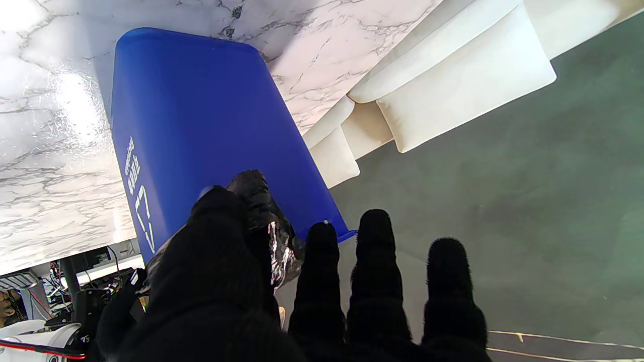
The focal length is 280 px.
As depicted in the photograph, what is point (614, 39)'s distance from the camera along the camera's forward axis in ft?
1.343

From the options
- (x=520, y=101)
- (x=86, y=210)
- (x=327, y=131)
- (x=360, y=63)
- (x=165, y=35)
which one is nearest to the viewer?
(x=165, y=35)

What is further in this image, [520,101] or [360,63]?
[520,101]

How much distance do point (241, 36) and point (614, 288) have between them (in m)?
0.657

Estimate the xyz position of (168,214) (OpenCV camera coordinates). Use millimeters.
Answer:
(-113, 17, 211)

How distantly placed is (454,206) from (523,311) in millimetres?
235

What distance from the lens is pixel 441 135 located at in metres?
0.602

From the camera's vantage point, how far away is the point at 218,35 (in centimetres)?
29.0

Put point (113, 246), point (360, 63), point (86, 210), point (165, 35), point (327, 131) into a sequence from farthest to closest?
1. point (113, 246)
2. point (327, 131)
3. point (86, 210)
4. point (360, 63)
5. point (165, 35)

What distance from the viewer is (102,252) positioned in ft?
4.289

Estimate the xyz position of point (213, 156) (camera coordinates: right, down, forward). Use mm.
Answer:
(-87, -31, 232)

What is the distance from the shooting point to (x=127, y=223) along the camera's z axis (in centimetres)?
78.6

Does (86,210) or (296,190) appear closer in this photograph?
(296,190)

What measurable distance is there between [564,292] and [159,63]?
683mm

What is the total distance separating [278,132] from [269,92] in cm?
5.3

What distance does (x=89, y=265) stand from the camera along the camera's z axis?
4.158ft

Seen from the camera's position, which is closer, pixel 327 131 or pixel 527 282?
pixel 527 282

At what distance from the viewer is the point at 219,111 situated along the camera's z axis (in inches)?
10.01

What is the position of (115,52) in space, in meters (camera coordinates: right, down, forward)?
(-0.187, -0.131, 0.254)

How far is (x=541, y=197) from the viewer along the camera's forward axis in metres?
0.491

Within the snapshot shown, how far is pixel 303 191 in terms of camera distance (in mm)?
273

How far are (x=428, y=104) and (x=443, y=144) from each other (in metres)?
0.092

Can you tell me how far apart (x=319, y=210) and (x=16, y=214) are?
1.884 ft
